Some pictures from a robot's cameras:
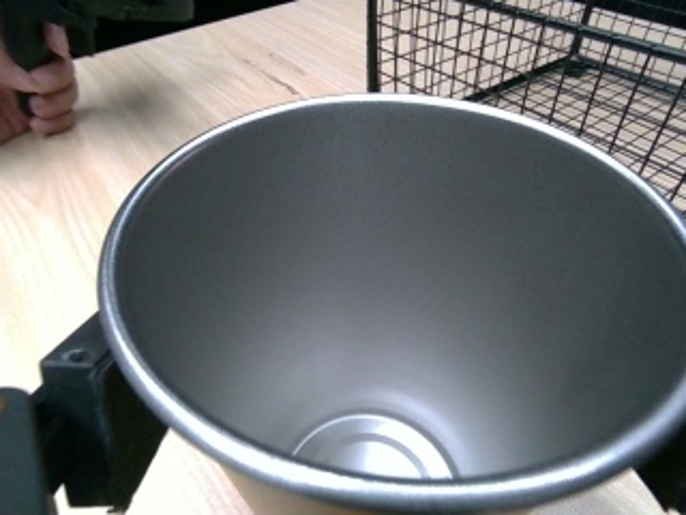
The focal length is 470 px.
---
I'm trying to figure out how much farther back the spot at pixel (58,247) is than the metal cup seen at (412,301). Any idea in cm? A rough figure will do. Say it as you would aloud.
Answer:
Fourteen centimetres
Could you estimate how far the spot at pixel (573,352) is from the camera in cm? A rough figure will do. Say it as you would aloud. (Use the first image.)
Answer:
Eight centimetres
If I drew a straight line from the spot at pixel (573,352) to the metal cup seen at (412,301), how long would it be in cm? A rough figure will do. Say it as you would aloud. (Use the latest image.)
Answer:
Four centimetres
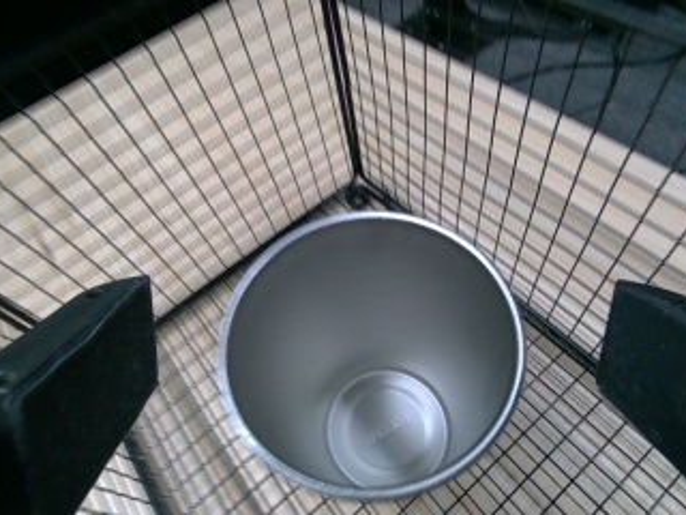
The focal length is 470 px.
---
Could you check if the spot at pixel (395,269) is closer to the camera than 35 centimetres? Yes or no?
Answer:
Yes
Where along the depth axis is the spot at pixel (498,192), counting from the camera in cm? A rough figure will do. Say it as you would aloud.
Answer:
Thirty centimetres
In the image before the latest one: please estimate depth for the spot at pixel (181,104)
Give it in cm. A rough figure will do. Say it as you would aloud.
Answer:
Thirty-five centimetres
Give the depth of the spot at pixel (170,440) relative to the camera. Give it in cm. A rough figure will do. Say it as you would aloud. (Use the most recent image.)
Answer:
Twenty-four centimetres
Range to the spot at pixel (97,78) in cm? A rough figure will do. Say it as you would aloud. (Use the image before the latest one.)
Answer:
Thirty-nine centimetres
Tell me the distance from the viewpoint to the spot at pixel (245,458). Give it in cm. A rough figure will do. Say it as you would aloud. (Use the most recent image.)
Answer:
Twenty-three centimetres
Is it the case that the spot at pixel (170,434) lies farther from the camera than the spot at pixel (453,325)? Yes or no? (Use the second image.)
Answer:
Yes
